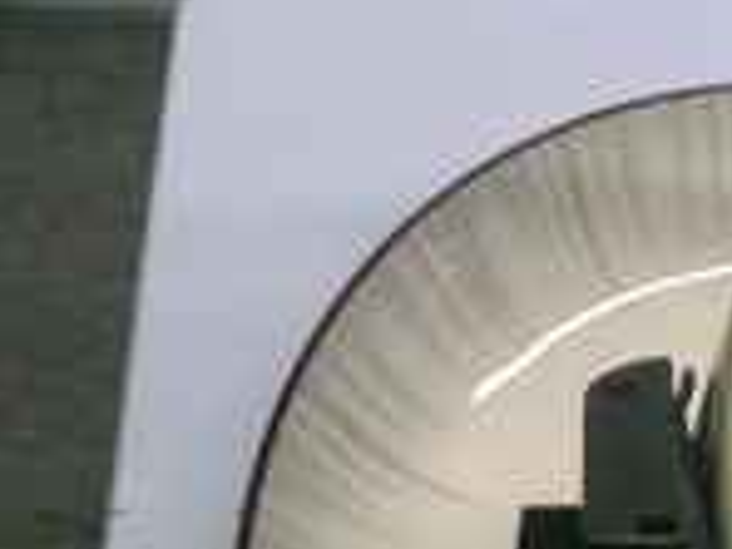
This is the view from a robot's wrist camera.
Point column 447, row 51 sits 237 mm from the camera.
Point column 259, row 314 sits 196 mm from the camera.
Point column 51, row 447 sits 892 mm from the camera.
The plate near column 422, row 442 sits 163 mm from the camera.
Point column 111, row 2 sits 1227 mm from the camera.
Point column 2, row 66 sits 1171 mm from the camera.
